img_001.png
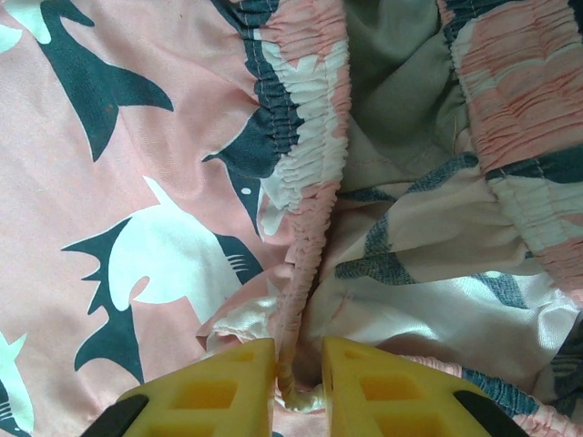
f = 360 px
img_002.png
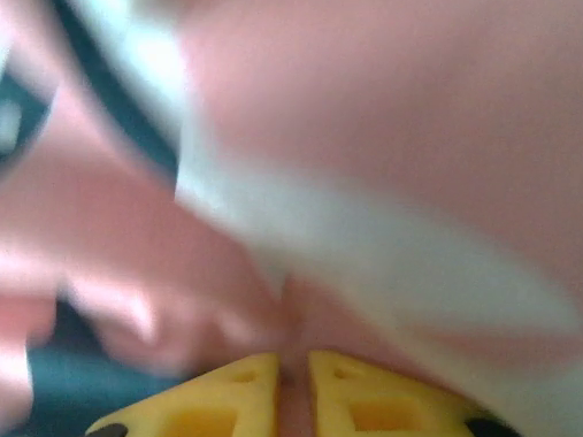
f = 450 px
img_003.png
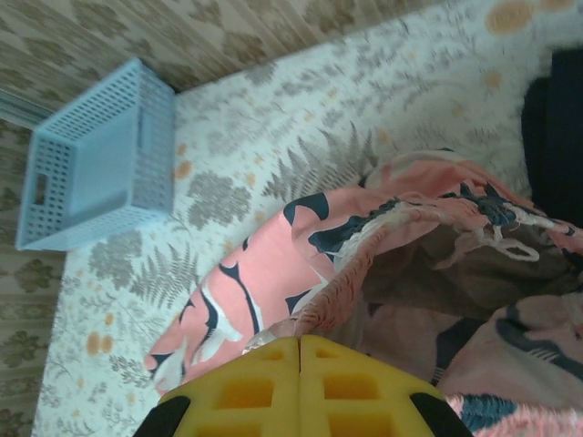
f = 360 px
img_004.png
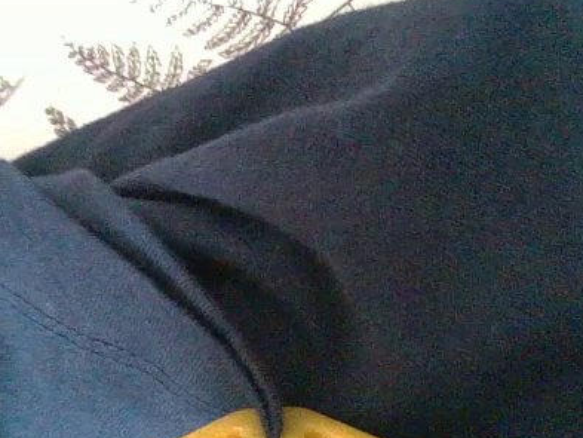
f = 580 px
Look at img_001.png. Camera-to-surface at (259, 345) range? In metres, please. 0.084 m.
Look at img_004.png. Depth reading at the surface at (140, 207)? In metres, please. 0.103 m.
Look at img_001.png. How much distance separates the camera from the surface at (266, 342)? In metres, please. 0.086 m.
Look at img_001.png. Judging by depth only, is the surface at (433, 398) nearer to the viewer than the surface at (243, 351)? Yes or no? Yes.
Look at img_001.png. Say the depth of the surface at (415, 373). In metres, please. 0.070 m.
